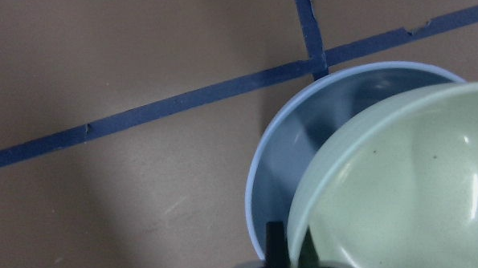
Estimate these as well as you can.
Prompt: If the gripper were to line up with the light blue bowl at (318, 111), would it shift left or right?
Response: Right.

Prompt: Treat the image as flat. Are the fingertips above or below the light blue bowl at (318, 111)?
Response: Below.

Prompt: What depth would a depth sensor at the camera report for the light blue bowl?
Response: Around 8 inches.

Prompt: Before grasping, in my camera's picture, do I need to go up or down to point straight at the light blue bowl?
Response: Up.

